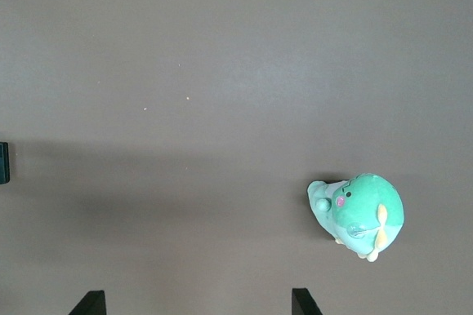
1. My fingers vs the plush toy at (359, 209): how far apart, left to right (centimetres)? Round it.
right: 21cm
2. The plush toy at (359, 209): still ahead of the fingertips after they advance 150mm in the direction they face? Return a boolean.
true
